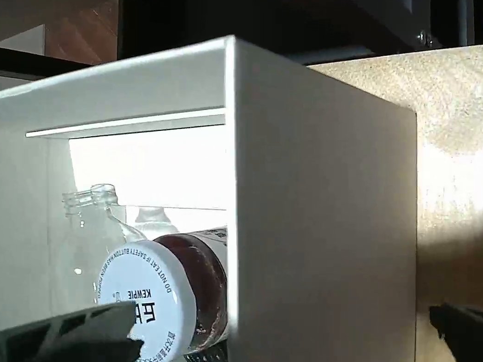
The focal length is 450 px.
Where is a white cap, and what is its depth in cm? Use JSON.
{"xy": [142, 273], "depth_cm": 18.5}
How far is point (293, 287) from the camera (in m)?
0.12
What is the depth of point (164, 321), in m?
0.18
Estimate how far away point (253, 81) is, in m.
0.10
